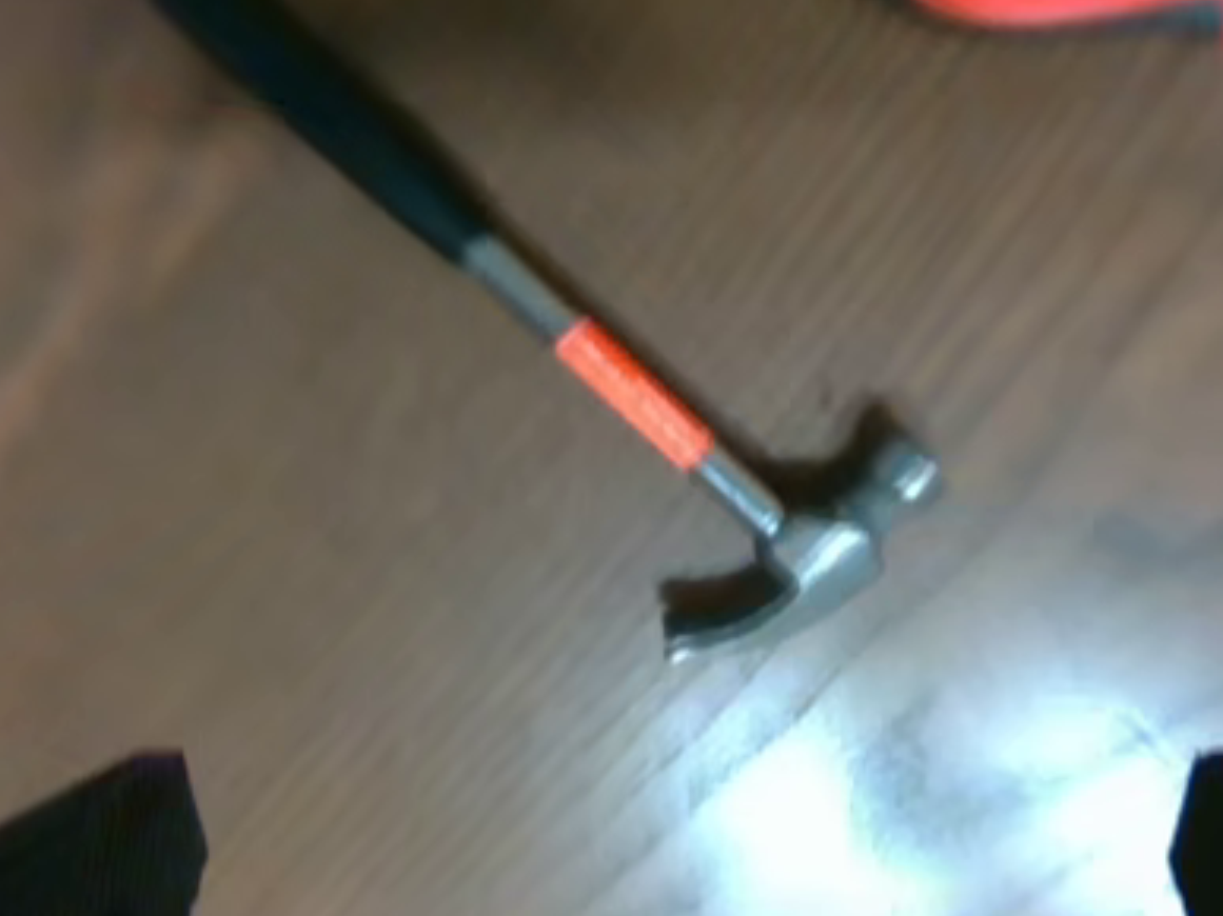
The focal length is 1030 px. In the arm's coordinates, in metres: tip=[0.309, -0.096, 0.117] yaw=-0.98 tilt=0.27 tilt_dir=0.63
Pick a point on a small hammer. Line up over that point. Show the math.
Small hammer: pixel (810, 573)
Where the gripper would land: (689, 530)
Offset right in the image ≈ 0.026 m
Offset up in the image ≈ -0.009 m
Image right, in the arm's axes = (cos(yaw), sin(yaw)) = (cos(-0.98), sin(-0.98)) = (0.557, -0.830)
Image up, in the arm's axes = (-sin(yaw), cos(yaw)) = (0.830, 0.557)
Move = offset right · image right + offset up · image up = 0.026 · (0.557, -0.830) + (-0.009) · (0.830, 0.557) = (0.007, -0.027) m
New position = tip + move = (0.309, -0.096) + (0.007, -0.027) = (0.316, -0.123) m
Distance to move = √(0.007² + (-0.027)²) = 0.028 m
Lined up already (within 0.02 m)? 0.028 ≥ 0.02, so no
